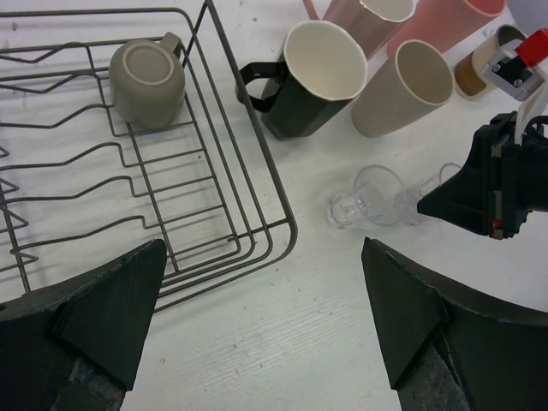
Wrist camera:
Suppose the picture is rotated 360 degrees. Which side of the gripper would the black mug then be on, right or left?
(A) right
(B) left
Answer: A
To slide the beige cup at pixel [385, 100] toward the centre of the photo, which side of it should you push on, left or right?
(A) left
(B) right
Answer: B
